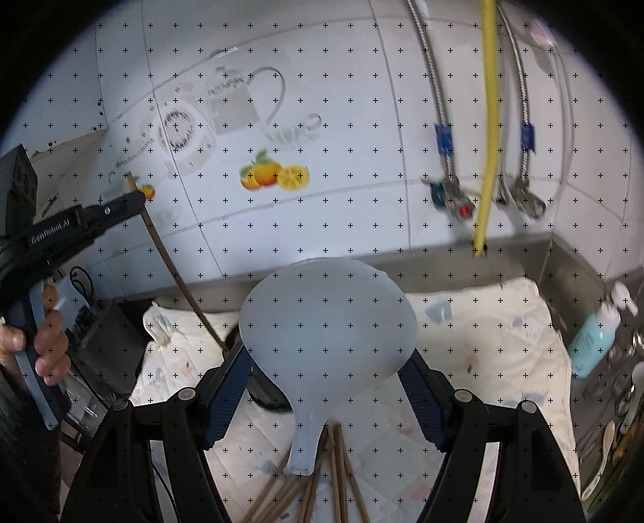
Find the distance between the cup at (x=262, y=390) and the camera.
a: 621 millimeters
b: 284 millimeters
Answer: b
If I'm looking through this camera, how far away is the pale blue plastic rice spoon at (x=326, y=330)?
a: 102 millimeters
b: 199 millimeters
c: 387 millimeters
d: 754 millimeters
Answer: a
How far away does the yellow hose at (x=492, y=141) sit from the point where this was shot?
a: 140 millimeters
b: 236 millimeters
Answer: b
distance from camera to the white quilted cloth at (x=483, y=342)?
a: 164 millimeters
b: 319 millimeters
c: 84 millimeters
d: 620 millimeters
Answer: b
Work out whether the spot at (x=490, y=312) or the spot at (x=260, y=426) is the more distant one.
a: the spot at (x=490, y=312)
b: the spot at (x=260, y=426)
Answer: a
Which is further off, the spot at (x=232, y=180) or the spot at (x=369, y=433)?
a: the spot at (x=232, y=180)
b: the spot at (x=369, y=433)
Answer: a
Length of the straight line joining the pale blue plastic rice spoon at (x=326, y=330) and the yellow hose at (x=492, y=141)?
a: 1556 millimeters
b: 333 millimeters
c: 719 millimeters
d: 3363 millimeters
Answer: b
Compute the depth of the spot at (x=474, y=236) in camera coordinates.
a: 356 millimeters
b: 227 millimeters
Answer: a
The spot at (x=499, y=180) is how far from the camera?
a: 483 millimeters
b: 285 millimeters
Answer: b
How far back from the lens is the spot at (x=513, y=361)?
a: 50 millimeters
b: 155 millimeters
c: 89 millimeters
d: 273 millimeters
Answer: d
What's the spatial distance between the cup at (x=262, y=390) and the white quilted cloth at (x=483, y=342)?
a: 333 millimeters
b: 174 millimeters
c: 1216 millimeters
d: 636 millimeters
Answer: a
